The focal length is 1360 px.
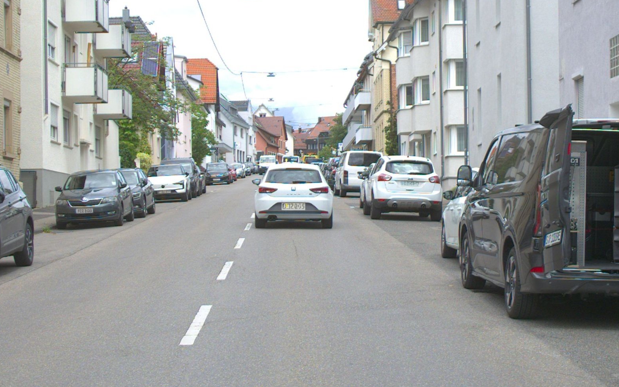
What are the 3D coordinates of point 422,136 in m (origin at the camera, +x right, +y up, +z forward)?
(6.22, 3.13, 75.06)

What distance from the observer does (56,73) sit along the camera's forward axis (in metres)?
47.3

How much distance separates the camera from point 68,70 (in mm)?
49688

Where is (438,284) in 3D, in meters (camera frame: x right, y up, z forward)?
(1.60, -1.13, 16.96)

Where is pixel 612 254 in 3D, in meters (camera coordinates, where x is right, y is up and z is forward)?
(3.27, -0.65, 14.75)

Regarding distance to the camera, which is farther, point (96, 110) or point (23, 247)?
point (96, 110)

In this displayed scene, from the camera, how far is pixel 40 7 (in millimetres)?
46919

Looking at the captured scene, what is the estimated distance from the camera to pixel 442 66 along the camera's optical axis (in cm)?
6286

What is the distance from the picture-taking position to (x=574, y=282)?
12.6 m

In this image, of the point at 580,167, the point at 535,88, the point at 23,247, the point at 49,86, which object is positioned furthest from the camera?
the point at 49,86

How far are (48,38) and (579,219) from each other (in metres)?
36.4

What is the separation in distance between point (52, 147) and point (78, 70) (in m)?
5.20

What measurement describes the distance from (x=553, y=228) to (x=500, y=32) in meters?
29.7

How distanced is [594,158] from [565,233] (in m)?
1.16

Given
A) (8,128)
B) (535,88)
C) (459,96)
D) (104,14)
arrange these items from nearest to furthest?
(535,88)
(8,128)
(104,14)
(459,96)

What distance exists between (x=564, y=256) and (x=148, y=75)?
58812mm

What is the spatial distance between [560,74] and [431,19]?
2739cm

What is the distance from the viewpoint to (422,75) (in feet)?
234

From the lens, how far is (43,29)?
47.0 metres

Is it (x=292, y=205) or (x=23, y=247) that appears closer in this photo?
(x=23, y=247)

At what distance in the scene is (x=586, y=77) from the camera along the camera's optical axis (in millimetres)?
29762

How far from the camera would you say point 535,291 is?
42.4 ft

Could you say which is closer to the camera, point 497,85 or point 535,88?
point 535,88
